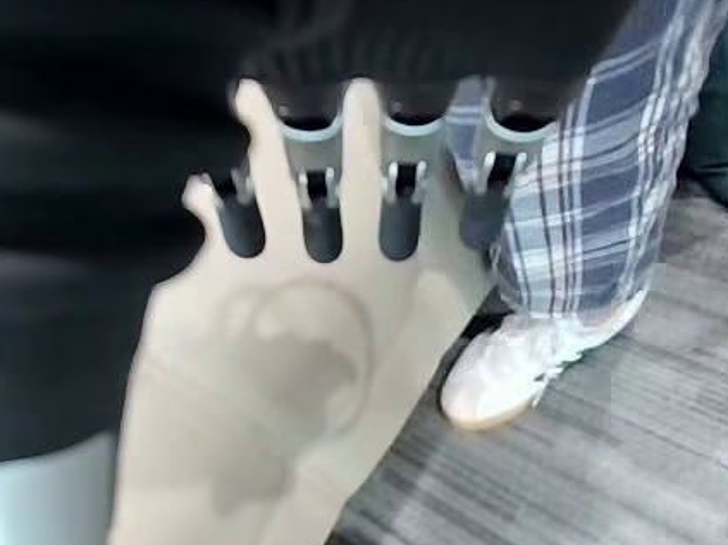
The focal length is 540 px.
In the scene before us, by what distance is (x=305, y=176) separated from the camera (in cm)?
16.1

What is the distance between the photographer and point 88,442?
0.06 metres

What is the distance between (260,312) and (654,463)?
1.388 ft

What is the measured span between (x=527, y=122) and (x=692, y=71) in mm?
252

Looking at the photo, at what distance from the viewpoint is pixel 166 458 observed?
30.5 centimetres

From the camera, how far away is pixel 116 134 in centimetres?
5.4

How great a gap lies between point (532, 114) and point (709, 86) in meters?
0.57

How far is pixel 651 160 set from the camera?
0.34 meters

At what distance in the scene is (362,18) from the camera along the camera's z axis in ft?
0.23

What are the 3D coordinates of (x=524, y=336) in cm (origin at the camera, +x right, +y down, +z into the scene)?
(17.1, 6.9, 57.6)

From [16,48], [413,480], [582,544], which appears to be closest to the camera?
[16,48]

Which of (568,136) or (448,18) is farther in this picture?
(568,136)

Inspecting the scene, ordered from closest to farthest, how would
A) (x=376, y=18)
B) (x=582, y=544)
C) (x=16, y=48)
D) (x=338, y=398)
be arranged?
(x=16, y=48) < (x=376, y=18) < (x=338, y=398) < (x=582, y=544)

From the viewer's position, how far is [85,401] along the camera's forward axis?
0.06m

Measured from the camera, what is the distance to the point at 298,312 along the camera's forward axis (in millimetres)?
372

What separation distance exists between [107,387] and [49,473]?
0.01 metres

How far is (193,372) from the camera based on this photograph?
0.32 m

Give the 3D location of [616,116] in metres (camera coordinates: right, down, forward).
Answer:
(0.140, -0.085, 0.315)

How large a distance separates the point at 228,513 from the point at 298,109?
0.30 meters

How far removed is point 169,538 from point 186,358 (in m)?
0.11

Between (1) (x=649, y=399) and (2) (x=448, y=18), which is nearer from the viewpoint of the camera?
(2) (x=448, y=18)

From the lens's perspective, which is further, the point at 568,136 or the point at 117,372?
the point at 568,136

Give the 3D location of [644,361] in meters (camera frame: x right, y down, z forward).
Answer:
(0.299, 0.096, 0.572)
